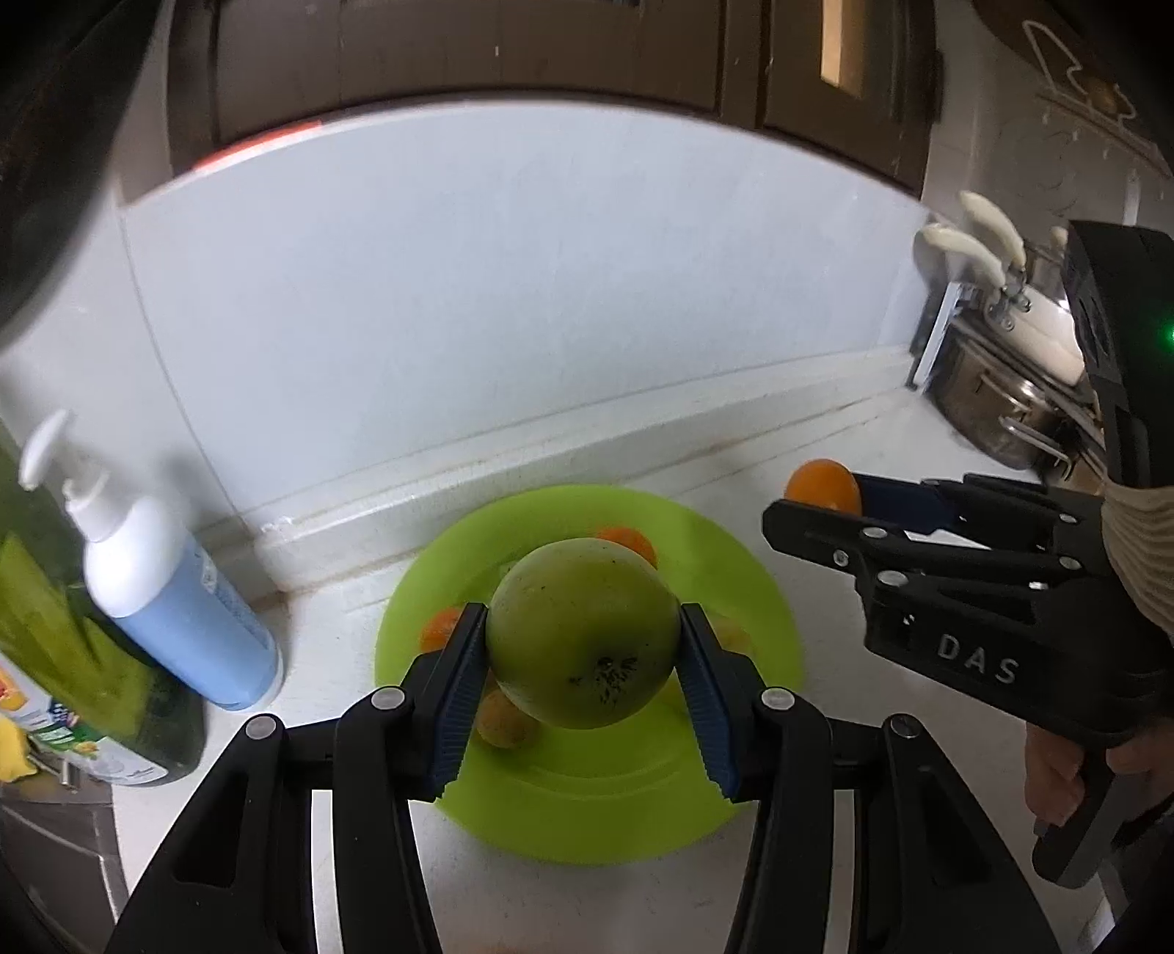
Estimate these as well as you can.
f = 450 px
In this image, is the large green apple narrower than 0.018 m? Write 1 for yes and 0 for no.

0

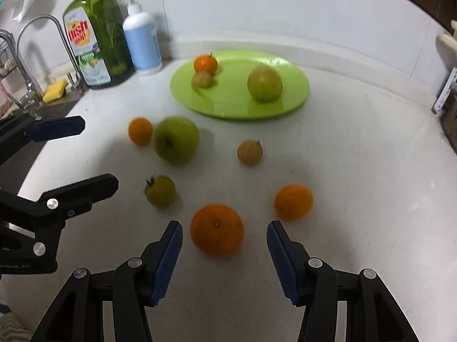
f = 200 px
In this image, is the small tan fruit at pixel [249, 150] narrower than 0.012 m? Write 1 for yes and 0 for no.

0

